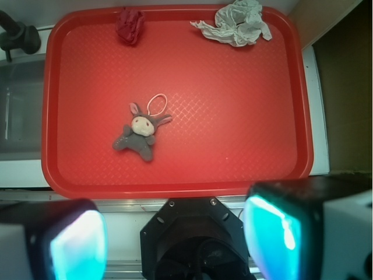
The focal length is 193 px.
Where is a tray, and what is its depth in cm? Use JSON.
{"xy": [233, 152], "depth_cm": 28.9}
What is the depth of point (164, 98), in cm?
29.8
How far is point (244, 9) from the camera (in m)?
0.285
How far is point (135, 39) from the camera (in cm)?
29.7
